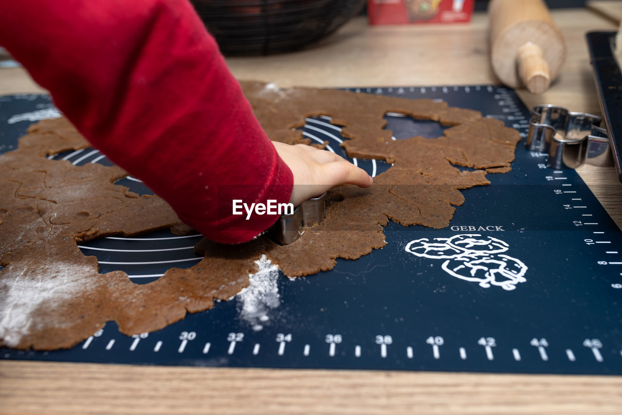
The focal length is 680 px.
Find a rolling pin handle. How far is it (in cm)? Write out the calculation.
Position in the image: (533, 68)
Opposite edges: (526, 43), (540, 93)
Size in the image = √((540 - 526)² + (93 - 43)²) = 52 px
Actual size ≈ 4.3 cm
Depth = focal length × actual size / size in the image = 680 × 4.3 / 52 = 56.2 cm
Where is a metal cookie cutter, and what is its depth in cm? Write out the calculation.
Position in the image: (568, 137)
Opposite edges: (529, 122), (611, 153)
Size in the image = √((611 - 529)² + (153 - 122)²) = 88 px
Actual size ≈ 6.3 cm
Depth = focal length × actual size / size in the image = 680 × 6.3 / 88 = 48.7 cm
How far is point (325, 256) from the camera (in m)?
0.384
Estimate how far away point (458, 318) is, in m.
0.340
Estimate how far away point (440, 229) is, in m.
0.408
